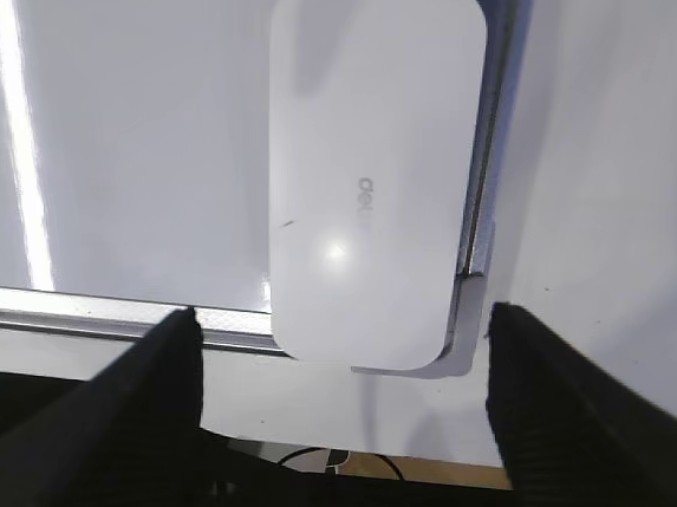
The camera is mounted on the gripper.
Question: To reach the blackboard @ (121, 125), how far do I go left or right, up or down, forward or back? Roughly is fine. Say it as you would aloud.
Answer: Eight centimetres to the left, two centimetres up, twelve centimetres forward

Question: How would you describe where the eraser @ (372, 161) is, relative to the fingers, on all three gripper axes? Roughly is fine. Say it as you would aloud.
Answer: One centimetre to the right, two centimetres up, seven centimetres forward

